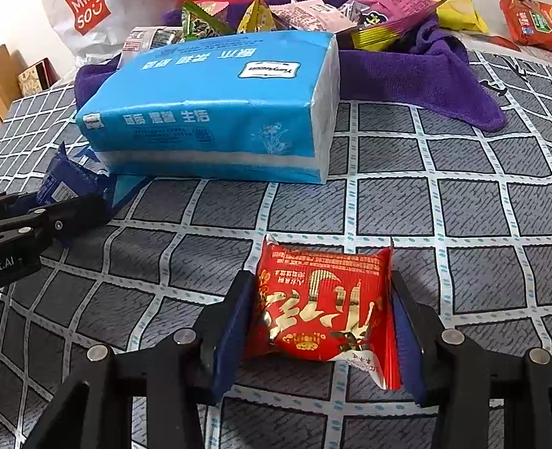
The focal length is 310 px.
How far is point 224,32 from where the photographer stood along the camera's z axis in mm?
264

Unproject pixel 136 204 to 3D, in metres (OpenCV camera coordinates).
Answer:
(-0.088, -0.011, 0.176)

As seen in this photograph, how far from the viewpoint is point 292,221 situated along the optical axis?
14.8 cm

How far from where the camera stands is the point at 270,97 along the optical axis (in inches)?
4.75

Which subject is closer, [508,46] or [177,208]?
[177,208]

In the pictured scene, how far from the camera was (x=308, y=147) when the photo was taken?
13.5 centimetres

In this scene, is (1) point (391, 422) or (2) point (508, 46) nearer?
(1) point (391, 422)

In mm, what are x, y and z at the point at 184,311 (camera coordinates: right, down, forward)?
(-41, 38, 127)

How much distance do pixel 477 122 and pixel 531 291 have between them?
0.12 metres

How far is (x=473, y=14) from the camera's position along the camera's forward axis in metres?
0.26

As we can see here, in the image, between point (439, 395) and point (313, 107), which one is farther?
point (313, 107)

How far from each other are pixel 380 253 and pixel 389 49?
0.658 ft

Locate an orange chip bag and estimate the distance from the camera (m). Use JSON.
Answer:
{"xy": [551, 27], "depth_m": 0.228}

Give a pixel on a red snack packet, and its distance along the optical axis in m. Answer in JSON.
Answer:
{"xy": [320, 305], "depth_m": 0.099}

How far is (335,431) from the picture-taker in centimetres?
8.6

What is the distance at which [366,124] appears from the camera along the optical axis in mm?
184

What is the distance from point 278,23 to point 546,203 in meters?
0.24

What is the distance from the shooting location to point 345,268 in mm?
104

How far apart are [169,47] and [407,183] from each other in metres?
0.18
